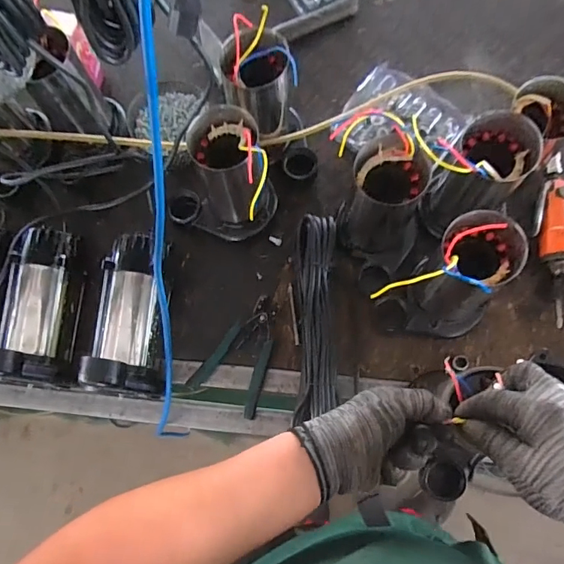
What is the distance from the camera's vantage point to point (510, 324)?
674 mm

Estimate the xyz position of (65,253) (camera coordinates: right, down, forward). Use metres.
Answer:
(-0.328, -0.037, 0.666)

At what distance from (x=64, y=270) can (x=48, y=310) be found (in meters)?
0.06

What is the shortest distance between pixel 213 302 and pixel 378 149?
31.9 centimetres

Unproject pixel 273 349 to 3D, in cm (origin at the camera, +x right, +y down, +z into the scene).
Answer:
(-1.5, 10.8, 66.7)

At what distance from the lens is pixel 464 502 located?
1.24m

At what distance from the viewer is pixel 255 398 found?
0.63 m

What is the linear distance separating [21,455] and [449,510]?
4.754ft

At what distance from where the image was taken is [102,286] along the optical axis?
62.6 cm

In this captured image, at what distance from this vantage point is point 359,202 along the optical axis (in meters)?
0.62

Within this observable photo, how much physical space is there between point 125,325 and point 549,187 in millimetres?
649

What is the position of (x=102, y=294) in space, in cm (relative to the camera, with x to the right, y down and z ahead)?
(-25.8, 2.3, 62.3)

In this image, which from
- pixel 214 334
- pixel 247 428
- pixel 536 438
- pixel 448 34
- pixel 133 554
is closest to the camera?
pixel 133 554

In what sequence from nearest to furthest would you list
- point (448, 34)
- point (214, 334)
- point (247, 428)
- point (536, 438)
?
point (536, 438) < point (247, 428) < point (214, 334) < point (448, 34)

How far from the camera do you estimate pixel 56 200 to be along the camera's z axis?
742 mm

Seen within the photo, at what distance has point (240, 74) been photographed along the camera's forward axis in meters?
0.64

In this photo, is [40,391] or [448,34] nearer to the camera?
[40,391]

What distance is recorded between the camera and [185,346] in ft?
2.24

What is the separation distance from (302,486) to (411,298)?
372 mm

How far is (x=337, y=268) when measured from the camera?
69.4 cm

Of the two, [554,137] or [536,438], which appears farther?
[554,137]

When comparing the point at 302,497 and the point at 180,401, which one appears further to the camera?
the point at 180,401

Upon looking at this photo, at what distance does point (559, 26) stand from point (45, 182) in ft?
2.88
